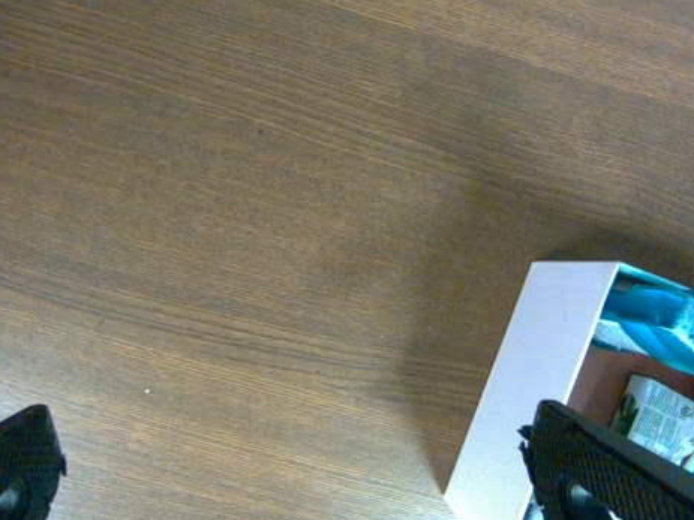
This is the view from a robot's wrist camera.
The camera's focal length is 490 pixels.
What depth does the camera see the point at (81, 71) at?
Answer:
33.7 centimeters
Which sits closer to the camera, the point at (66, 310) or the point at (546, 496), in this frame?
Answer:
The point at (546, 496)
camera to the point at (433, 15) distance pls
Answer:
37.5 centimeters
Depth estimate for the point at (327, 268), please.
Answer:
36.0 centimeters
